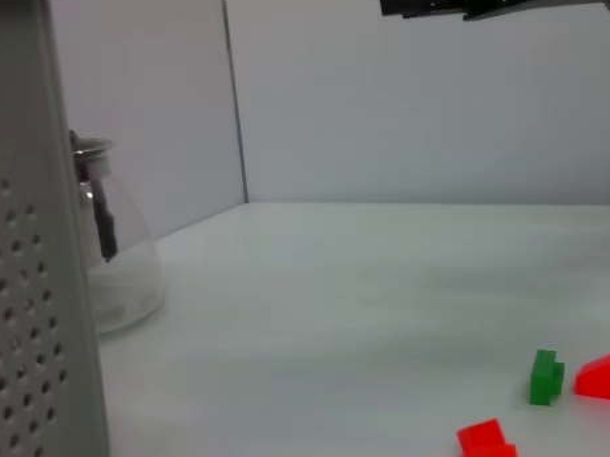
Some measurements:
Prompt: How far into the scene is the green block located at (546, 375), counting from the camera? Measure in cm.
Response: 37.7

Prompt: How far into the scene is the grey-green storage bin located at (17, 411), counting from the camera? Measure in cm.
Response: 26.9

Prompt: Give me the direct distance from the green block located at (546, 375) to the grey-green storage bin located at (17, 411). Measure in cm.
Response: 22.8

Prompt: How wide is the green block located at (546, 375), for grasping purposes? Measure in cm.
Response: 1.5

